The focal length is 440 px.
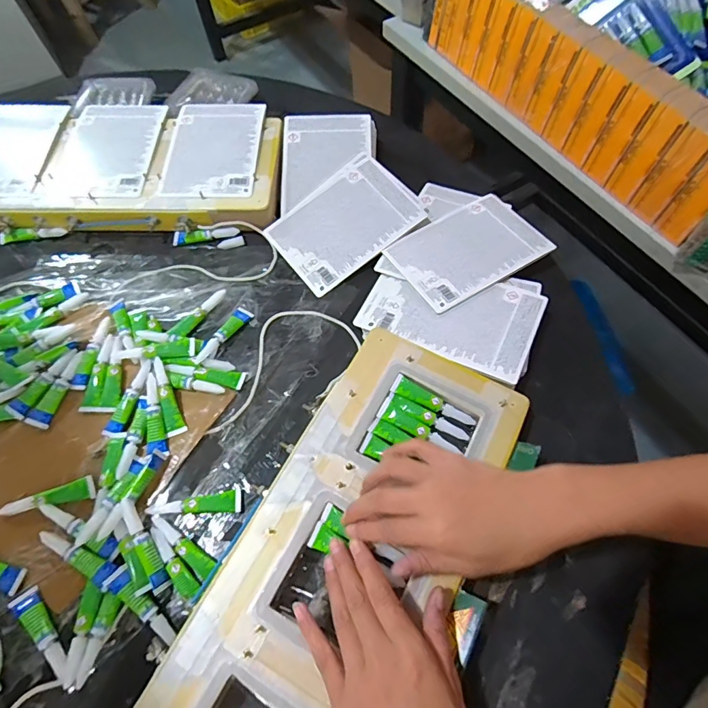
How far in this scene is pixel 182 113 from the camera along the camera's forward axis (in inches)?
23.32

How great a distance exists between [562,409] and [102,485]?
0.436 m

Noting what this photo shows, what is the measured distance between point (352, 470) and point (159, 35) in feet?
8.117

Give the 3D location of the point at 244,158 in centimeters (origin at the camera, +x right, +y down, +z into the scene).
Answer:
(-13.7, -24.5, 54.8)

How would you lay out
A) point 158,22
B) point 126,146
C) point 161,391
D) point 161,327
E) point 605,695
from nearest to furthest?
point 605,695 < point 161,391 < point 161,327 < point 126,146 < point 158,22

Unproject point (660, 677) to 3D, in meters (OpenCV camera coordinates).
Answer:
(0.251, 0.264, 0.360)

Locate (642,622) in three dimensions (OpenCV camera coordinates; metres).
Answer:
(0.245, 0.228, 0.372)

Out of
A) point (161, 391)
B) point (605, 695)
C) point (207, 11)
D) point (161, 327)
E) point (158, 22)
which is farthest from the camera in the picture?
point (158, 22)

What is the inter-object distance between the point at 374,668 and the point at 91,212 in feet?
1.807

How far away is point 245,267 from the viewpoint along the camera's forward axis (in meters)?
0.526

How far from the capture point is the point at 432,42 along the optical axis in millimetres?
696

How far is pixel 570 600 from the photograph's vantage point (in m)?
0.369

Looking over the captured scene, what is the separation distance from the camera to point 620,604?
0.374m

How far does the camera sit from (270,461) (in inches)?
16.76

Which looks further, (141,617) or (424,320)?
(424,320)

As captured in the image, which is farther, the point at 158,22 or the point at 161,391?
the point at 158,22

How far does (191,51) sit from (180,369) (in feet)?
6.904

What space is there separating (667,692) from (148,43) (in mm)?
2673

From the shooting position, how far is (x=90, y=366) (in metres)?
0.457

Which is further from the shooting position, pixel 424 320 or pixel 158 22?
pixel 158 22

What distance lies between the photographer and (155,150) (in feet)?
1.838

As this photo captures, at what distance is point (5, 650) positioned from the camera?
364mm

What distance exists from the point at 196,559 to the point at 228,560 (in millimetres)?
44
